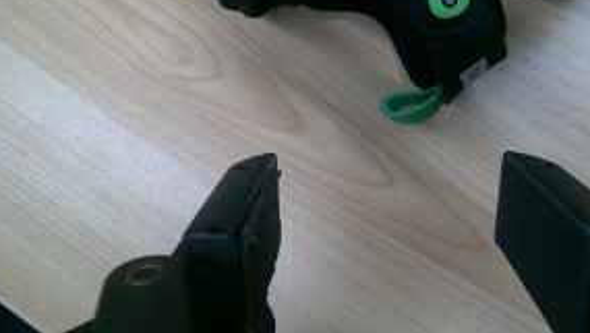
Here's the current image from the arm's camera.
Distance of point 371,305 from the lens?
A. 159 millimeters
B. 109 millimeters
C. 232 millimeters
A.

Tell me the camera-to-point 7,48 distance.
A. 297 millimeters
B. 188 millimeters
B.

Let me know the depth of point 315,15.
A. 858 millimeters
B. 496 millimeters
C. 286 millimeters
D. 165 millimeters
D.

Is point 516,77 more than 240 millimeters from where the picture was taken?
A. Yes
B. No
B.

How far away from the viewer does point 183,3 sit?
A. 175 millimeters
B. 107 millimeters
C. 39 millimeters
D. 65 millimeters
A.

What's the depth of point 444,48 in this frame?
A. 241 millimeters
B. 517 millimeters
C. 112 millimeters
C.

